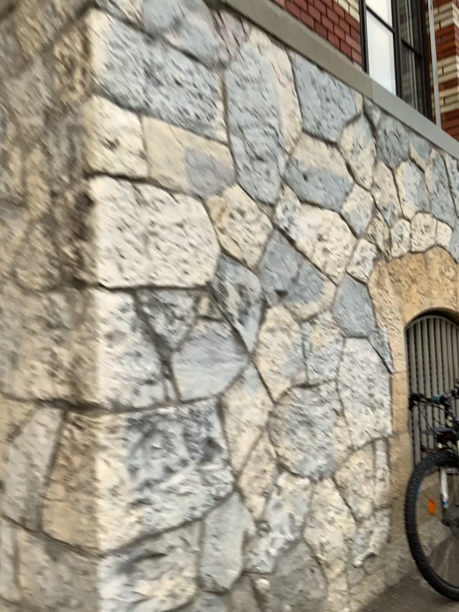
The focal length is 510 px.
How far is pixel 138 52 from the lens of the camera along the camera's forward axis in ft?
5.84

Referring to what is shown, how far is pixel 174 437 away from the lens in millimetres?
1749

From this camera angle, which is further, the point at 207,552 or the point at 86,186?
the point at 207,552

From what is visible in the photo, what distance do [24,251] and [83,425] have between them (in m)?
0.78

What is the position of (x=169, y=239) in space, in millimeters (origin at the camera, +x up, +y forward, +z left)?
(211, 1788, 205)

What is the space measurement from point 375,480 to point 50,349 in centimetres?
187

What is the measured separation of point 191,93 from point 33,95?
596 millimetres

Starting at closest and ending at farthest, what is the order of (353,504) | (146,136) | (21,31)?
(146,136) → (21,31) → (353,504)

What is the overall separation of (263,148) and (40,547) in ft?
5.78

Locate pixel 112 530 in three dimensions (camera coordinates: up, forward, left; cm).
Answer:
(-69, 152, 35)

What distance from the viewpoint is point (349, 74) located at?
9.50 ft

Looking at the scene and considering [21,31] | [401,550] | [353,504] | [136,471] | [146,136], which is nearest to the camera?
[136,471]

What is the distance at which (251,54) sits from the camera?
2.22 metres

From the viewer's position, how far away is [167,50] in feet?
6.18

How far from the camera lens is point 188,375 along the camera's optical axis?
1817 millimetres

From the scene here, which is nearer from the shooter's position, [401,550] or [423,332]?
[401,550]

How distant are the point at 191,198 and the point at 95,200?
15.5 inches

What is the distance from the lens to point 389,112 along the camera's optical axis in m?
3.20

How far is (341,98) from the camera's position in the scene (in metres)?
2.78

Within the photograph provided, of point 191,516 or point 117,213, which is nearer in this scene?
point 117,213

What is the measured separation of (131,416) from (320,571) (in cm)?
131

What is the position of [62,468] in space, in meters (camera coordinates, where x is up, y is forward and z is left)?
(-0.53, 1.59, 0.52)

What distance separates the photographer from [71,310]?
1.64 meters
